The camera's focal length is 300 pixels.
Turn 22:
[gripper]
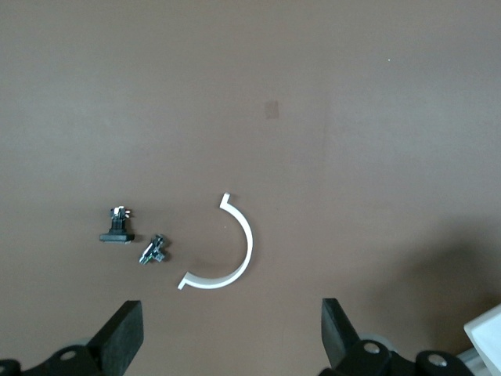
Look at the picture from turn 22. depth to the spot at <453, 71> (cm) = 50.9
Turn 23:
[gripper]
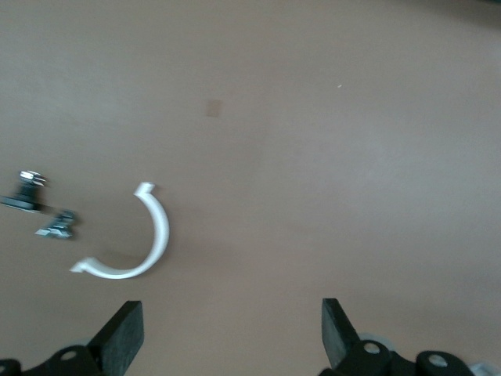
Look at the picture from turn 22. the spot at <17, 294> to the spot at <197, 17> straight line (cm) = 61.6
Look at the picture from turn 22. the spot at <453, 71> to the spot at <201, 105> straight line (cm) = 43.4
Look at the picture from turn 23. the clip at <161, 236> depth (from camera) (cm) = 51.4
